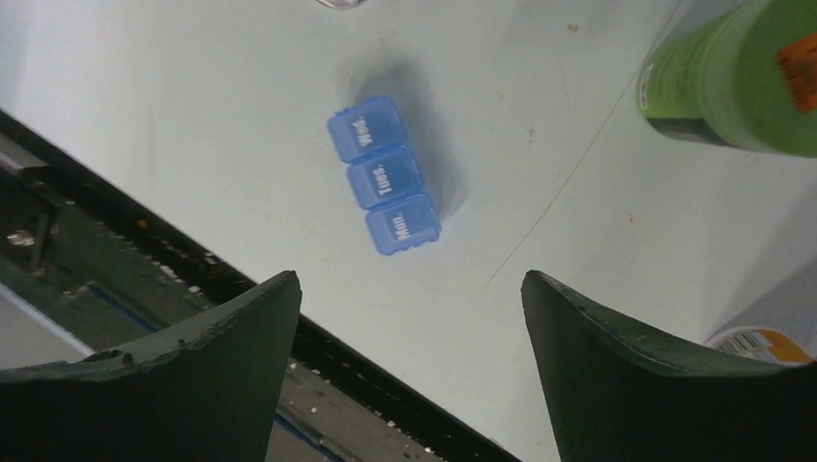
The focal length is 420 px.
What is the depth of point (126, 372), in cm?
6.2
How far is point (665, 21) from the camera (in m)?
0.199
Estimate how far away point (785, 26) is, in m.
0.106
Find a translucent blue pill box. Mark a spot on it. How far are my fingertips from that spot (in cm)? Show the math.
Where the fingertips would meet: at (410, 280), depth ≈ 14.9 cm
Translucent blue pill box: at (383, 178), depth ≈ 23.1 cm
Forward = object depth − fingertip depth = 23.1 − 14.9 = 8.2 cm
Right of the fingertips ≈ -1.5 cm
Down from the fingertips ≈ -4.7 cm
Total distance = √(forward² + right² + down²) = √(8.2² + (-1.5)² + (-4.7)²) = 9.6 cm
